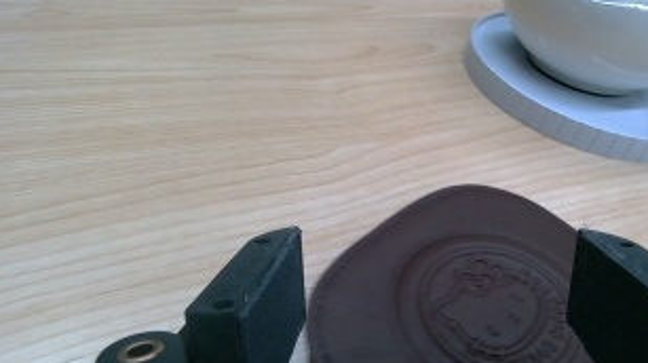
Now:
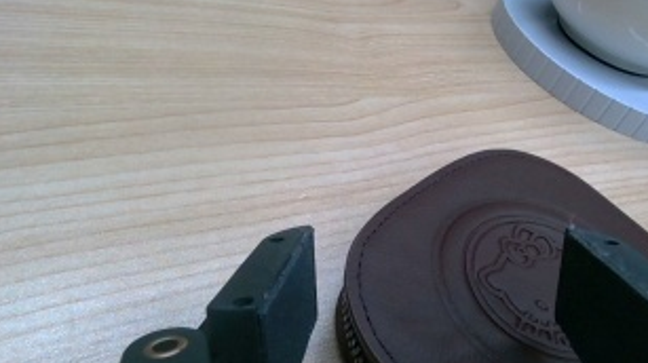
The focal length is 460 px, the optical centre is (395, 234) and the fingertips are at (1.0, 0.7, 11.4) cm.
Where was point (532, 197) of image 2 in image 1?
[489, 228]
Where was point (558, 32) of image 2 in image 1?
[527, 64]
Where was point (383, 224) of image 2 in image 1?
[344, 267]
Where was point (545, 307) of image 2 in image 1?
[497, 331]
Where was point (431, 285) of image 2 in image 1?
[387, 320]
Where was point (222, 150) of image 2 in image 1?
[207, 210]
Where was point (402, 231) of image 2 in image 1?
[362, 271]
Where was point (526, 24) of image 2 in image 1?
[493, 59]
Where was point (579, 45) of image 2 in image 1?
[548, 74]
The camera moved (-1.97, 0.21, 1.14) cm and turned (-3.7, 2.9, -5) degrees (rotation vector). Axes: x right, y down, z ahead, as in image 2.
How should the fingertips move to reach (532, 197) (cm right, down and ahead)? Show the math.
Match in image 1: (489, 228)
Lens distortion: small
Corrected for the turn = (489, 228) rotated by (3.7, -2.9, 5) degrees = (467, 206)
Shift in x = 467 - 532 = -65 px
Pixels from centre = 467 - 395 = 72 px
Depth = (focal length · move right - pixels from centre · move ahead) / shift = (460 · (-1.97) - 72 · 1.14) / (-65) = (-906.2 - 82.08) / (-65) = -988.28 / (-65) = 15.2 cm
Right of the camera = (x - centre x) · depth / focal length = (532 - 395) · 15.2 / 460 = 4.5 cm
Down from the camera = (y - centre y) · depth / focal length = (197 - 234) · 15.2 / 460 = -1.2 cm
Offset = (right, down, depth) - fingertips = (4.5, -1.2, 15.2) - (1.0, 0.7, 11.4) = (3.5, -1.9, 3.8) cm
Is that point where the fingertips would close? no
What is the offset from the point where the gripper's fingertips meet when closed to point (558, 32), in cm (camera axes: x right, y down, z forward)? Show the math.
Match in image 1: (527, 64)
Lens distortion: small
Corrected for the turn = (527, 64) rotated by (3.7, -2.9, 5) degrees = (521, 44)
Shift in x = 521 - 558 = -37 px
Pixels from centre = 521 - 395 = 126 px
Depth = (focal length · move right - pixels from centre · move ahead) / shift = (460 · (-1.97) - 126 · 1.14) / (-37) = (-906.2 - 143.64) / (-37) = -1049.84 / (-37) = 28.4 cm
Right of the camera ≈ 10.2 cm
Down from the camera ≈ -12.6 cm
Offset = (right, down, depth) - fingertips = (10.2, -12.6, 28.4) - (1.0, 0.7, 11.4) = (9.2, -13.3, 17.0) cm
Is that point where the fingertips would close? no
